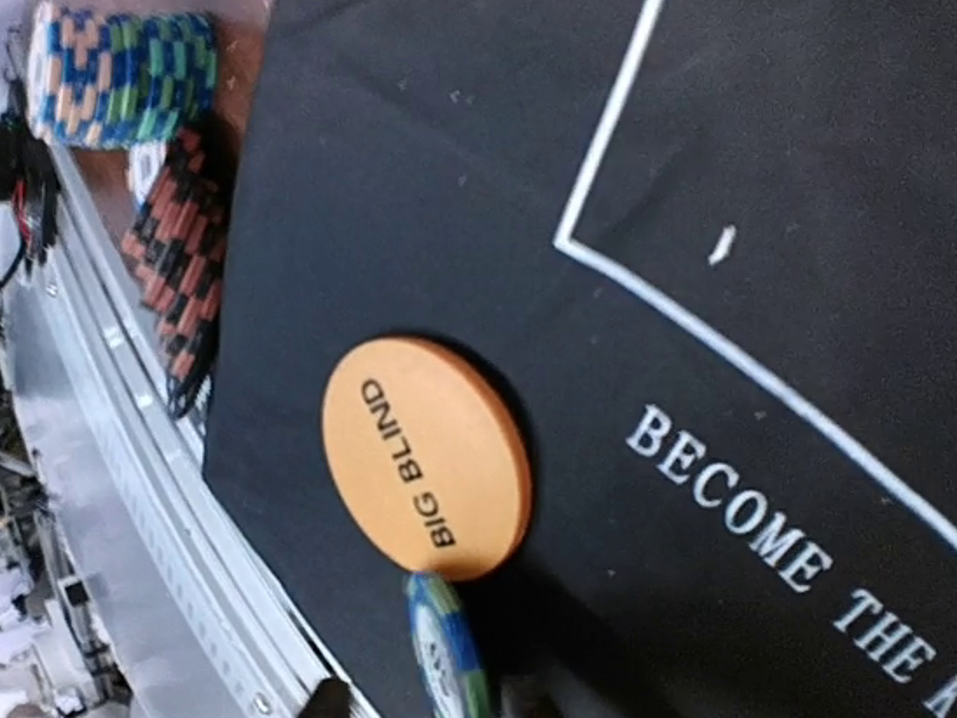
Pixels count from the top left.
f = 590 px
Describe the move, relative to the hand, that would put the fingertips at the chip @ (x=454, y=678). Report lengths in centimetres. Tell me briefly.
0.5 cm to the right, 0.3 cm up and 0.3 cm forward to get there.
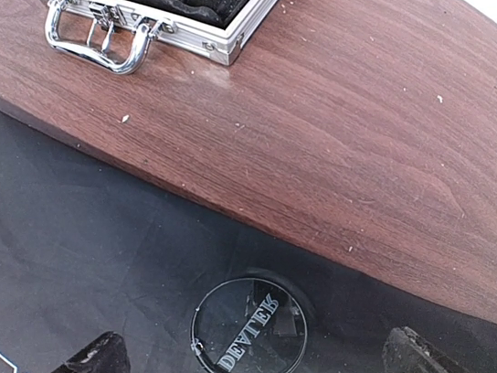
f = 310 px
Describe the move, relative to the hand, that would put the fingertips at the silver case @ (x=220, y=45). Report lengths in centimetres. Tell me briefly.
2.1 cm to the left, 9.6 cm up and 13.2 cm forward to get there.
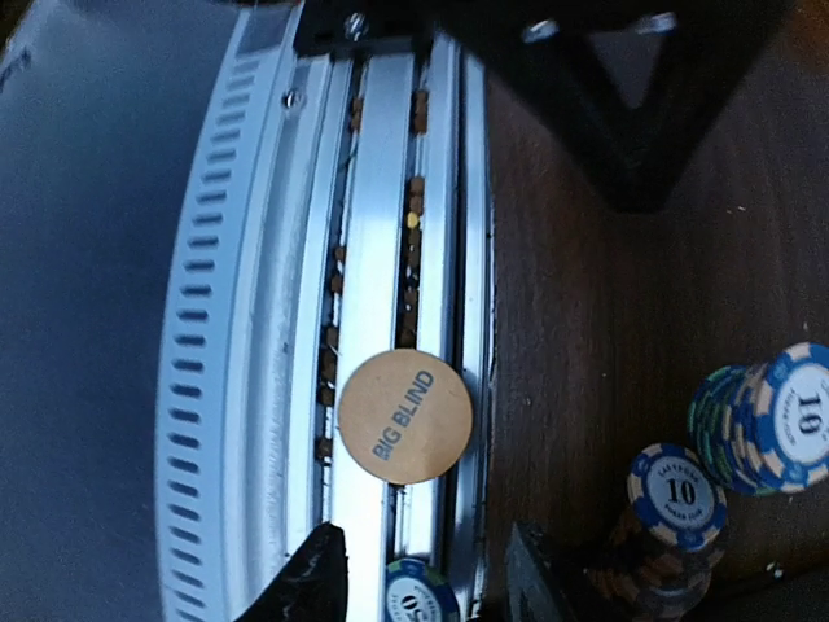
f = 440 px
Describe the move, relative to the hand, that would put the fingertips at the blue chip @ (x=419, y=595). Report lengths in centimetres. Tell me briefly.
0.2 cm to the left, 6.2 cm down and 2.1 cm forward to get there.
